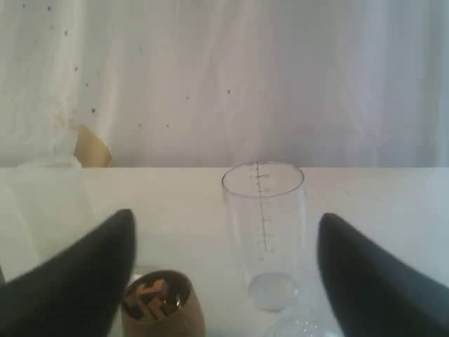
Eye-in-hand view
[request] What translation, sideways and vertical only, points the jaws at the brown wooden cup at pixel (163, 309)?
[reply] left by 51 mm; down by 150 mm
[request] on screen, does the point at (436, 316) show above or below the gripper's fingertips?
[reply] below
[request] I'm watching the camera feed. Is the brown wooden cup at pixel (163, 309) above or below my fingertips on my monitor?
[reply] below
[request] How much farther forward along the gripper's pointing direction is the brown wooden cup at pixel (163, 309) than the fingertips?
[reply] 127 mm
